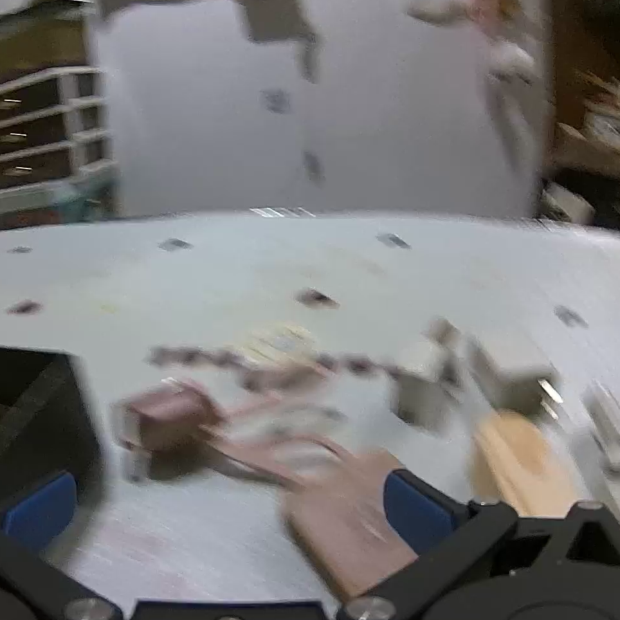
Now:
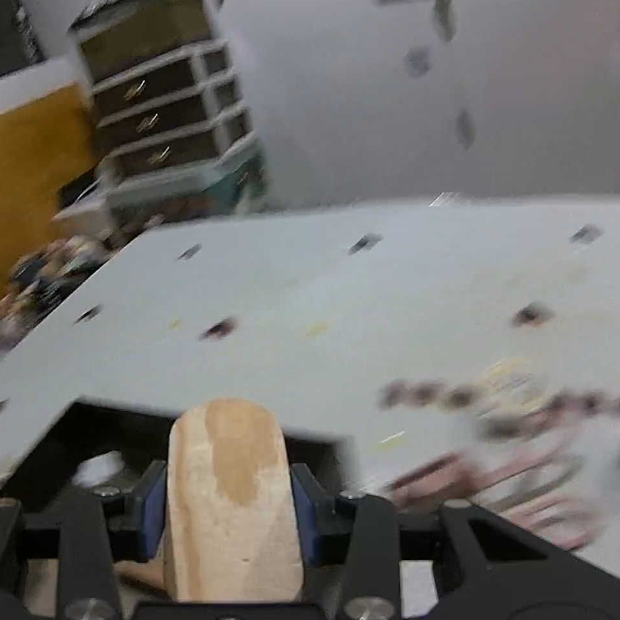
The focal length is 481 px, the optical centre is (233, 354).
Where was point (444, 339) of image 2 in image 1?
[224, 316]
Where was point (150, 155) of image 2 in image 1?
[8, 169]
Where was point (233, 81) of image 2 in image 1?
[98, 107]
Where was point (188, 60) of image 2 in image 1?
[57, 80]
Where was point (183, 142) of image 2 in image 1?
[41, 158]
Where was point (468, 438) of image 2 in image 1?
[226, 391]
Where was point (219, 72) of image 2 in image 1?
[87, 96]
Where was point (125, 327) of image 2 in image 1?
out of view
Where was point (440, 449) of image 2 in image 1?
hidden
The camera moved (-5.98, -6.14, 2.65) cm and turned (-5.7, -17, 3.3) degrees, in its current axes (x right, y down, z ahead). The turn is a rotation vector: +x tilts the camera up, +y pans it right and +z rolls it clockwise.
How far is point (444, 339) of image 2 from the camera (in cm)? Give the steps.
Same point in image 1: (224, 316)
Lens distortion: too large to triangulate
Depth: about 35.1 cm
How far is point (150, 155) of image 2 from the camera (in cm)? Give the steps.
Same point in image 1: (8, 169)
Lens distortion: too large to triangulate
Depth: about 110.9 cm
